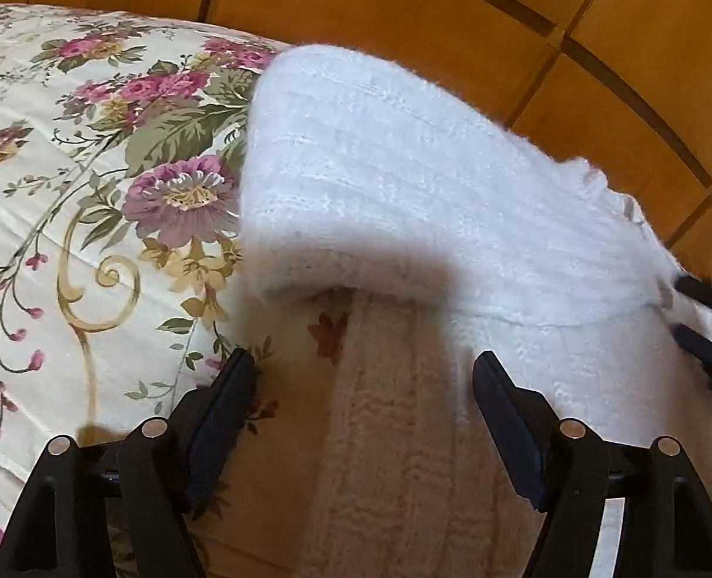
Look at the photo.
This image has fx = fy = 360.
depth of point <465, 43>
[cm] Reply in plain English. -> Point <465, 43> sits about 31.8 centimetres away.
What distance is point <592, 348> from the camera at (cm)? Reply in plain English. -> Its depth is about 17.0 centimetres.
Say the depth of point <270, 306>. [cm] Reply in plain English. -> Around 12.9 centimetres.
